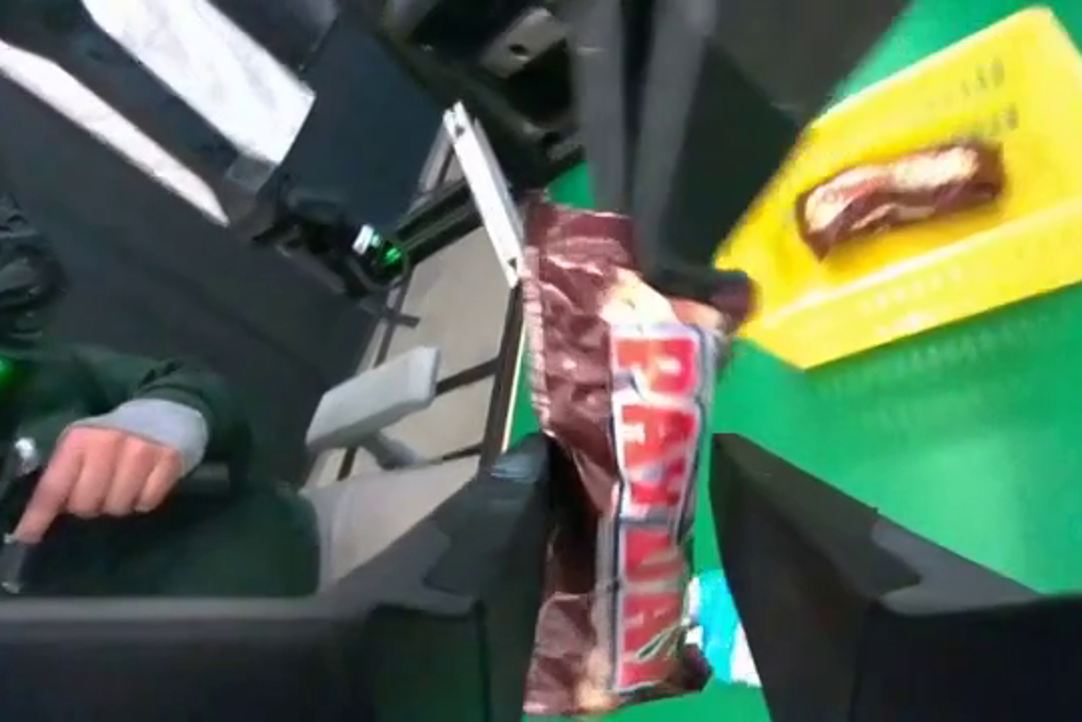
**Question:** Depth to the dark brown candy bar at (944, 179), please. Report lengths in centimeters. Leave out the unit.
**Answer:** 28.3

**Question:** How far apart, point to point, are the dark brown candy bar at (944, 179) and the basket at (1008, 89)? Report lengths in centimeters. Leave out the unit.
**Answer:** 4.9

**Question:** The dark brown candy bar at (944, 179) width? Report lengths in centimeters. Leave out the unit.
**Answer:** 3.0

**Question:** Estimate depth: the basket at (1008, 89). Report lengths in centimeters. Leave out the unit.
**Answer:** 28.2

